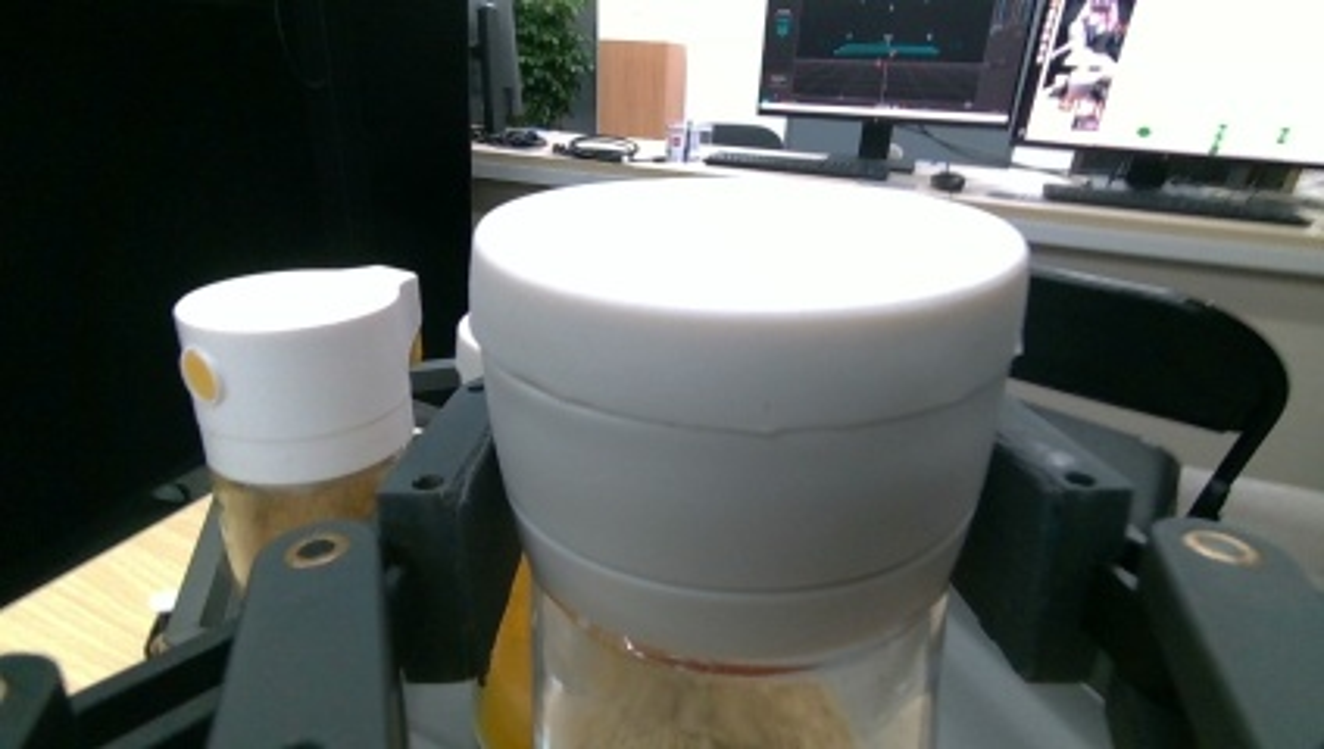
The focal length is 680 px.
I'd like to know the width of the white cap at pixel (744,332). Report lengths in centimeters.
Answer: Close to 5.1 cm.
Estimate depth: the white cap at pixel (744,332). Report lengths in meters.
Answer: About 0.054 m.
